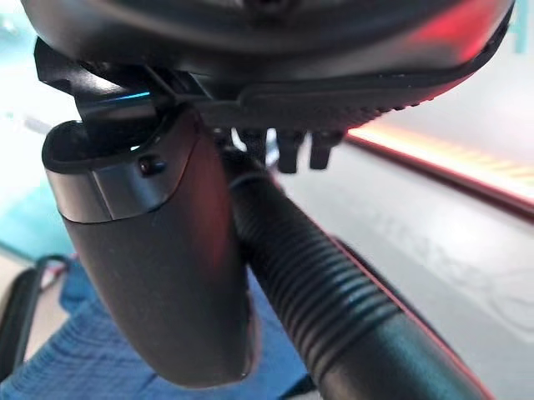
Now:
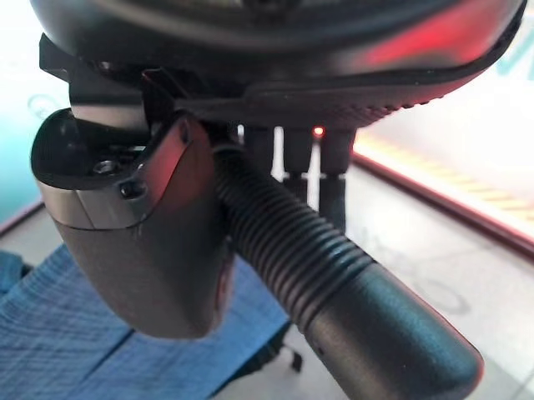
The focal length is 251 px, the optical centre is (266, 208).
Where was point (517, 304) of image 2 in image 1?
out of view
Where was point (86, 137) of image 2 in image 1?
on the gripper
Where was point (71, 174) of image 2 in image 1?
on the gripper
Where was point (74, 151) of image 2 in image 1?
on the gripper
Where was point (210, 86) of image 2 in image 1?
on the gripper
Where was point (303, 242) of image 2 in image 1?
moved
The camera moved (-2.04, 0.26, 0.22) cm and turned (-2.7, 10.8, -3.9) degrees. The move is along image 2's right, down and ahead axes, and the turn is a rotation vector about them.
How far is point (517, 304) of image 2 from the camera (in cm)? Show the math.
In image 1: out of view, so can't triangulate
Depth by eye ≈ 57.0 cm
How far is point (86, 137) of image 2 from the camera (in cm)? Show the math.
In image 1: it moves with the camera, so can't triangulate
Depth by eye ≈ 6.2 cm
